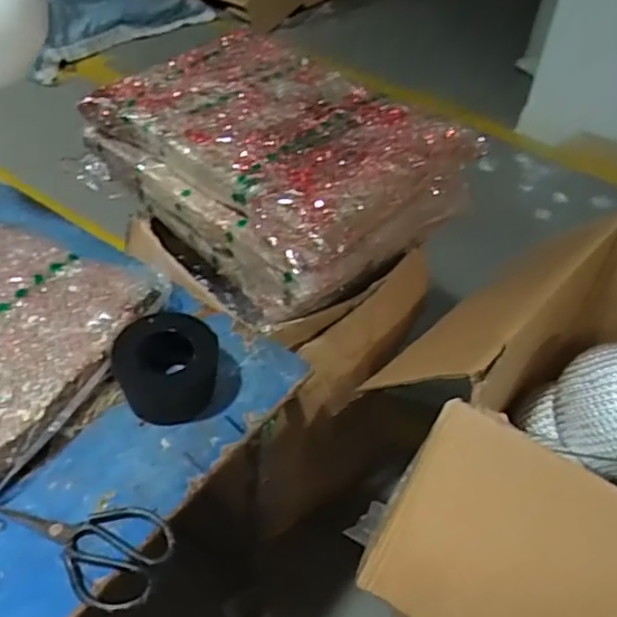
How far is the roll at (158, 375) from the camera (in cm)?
75.4
